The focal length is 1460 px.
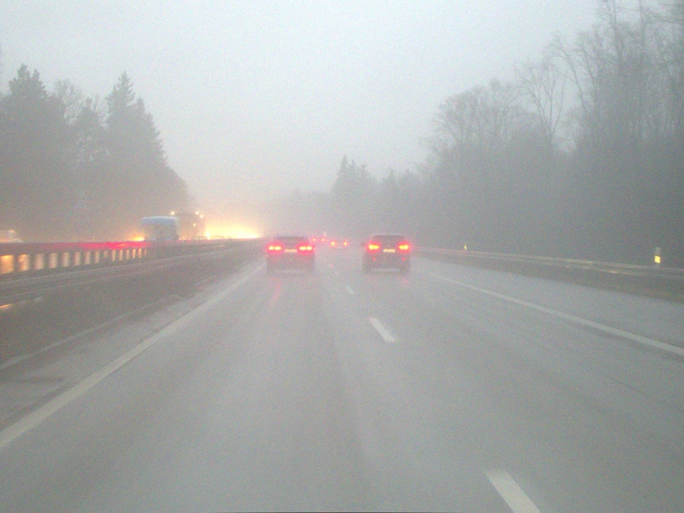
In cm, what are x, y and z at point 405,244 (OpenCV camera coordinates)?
(256, -48, 5944)

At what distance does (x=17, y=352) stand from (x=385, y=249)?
43.6 metres

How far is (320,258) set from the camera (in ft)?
182

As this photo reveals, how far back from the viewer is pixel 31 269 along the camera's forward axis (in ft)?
73.8

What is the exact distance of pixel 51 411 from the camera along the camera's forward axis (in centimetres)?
1226

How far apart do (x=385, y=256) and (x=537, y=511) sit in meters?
51.3

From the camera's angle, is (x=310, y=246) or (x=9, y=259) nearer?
(x=9, y=259)

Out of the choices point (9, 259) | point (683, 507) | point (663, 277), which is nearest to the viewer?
point (683, 507)

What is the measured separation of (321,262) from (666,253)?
18124mm

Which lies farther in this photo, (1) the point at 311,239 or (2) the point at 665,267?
(1) the point at 311,239

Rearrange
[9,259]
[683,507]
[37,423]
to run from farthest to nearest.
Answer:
[9,259]
[37,423]
[683,507]

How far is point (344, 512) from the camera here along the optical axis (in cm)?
807

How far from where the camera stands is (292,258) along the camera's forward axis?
55.6 metres

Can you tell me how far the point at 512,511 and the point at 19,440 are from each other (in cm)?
419

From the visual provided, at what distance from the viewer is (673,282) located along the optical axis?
4018 centimetres

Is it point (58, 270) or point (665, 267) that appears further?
point (665, 267)

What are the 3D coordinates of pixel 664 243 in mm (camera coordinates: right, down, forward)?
(8878, -369, 40380)

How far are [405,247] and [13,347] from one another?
141ft

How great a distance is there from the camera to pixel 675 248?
4031 centimetres

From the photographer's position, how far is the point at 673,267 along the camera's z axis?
40.2 m

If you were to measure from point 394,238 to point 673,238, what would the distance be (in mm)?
20479

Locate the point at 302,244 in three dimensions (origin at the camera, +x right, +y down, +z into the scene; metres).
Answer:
(-1.52, -0.45, 55.47)

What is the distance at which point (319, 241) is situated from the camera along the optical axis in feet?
182
